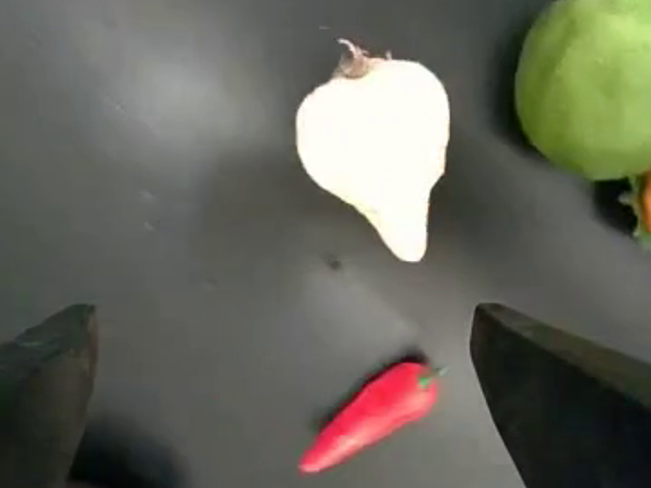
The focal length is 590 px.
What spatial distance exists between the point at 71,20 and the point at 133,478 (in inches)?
6.85

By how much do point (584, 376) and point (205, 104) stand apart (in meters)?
0.150

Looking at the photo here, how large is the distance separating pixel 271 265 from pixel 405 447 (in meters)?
0.080

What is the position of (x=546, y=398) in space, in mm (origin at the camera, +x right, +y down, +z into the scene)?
(31, 22, 90)

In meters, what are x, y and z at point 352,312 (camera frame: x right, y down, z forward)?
(0.009, 0.024, 0.207)

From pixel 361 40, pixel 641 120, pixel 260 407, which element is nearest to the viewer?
pixel 641 120

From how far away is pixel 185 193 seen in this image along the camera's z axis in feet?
0.663

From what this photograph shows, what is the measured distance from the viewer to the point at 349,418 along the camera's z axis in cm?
20.2

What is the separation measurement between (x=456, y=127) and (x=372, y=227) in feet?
0.134

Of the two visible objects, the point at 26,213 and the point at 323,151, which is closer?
the point at 323,151

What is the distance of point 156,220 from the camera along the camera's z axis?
20.5cm

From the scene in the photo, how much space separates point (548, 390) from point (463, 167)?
0.378ft

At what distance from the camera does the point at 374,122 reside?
0.159m

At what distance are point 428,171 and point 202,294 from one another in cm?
9.3

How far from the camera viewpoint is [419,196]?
0.169 m

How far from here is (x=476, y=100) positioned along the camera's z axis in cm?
19.1

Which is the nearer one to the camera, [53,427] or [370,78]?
[53,427]

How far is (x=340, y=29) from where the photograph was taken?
189 mm

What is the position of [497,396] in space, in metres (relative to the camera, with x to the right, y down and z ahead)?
(0.028, 0.025, 0.103)

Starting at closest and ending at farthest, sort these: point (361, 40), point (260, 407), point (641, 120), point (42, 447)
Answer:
point (42, 447), point (641, 120), point (361, 40), point (260, 407)

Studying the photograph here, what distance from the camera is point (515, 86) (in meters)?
0.174

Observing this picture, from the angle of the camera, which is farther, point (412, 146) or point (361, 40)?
point (361, 40)

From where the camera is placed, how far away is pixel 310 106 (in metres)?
0.167
